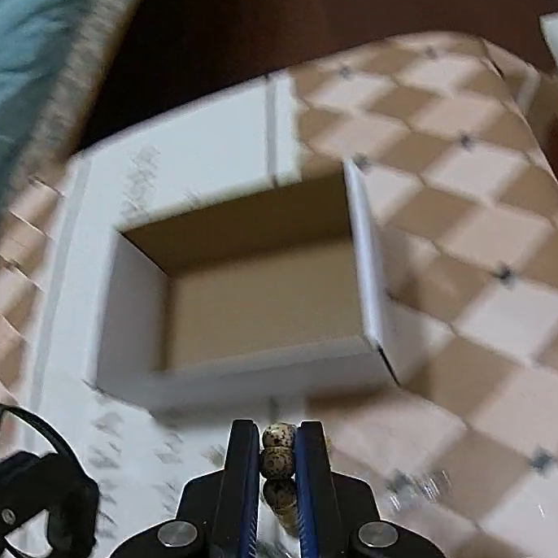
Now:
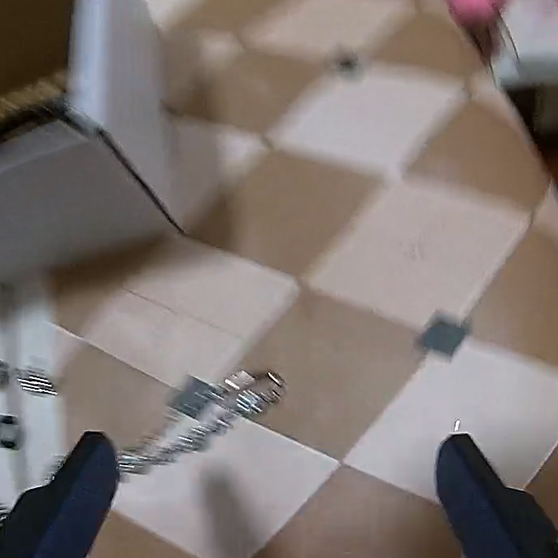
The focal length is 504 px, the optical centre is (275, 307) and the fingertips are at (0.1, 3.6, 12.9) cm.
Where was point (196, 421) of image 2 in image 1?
[398, 496]
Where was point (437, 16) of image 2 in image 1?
out of view
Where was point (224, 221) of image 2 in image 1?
[424, 380]
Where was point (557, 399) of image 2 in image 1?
out of view
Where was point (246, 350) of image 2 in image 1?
[432, 459]
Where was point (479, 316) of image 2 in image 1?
out of view
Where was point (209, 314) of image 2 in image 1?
[411, 436]
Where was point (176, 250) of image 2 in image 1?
[394, 395]
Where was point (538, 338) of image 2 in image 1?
out of view
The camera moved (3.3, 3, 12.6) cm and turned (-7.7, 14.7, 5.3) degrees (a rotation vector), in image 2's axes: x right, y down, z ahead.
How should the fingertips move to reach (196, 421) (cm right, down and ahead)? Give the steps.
Match in image 1: (398, 496)
Lens distortion: too large to triangulate
Depth: about 16.2 cm
Right of the camera = (x - centre x) * depth / focal length = (196 - 275) * 16.2 / 504 = -2.5 cm
Down from the camera = (y - centre y) * depth / focal length = (421 - 307) * 16.2 / 504 = 3.7 cm
From the fingertips = (right, down, depth) - fingertips = (-2.5, 3.7, 16.2) - (0.1, 3.6, 12.9) = (-2.6, 0.1, 3.3) cm
Would closing now pinch that exact spot? no
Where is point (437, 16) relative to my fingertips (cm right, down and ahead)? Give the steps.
Match in image 1: out of view, so can't triangulate
Depth: about 19.2 cm
Right of the camera: about 7.4 cm
Down from the camera: about -13.2 cm
From the fingertips = (right, down, depth) - fingertips = (7.4, -13.2, 19.2) - (0.1, 3.6, 12.9) = (7.3, -16.8, 6.3) cm
Would closing now pinch that exact spot? no
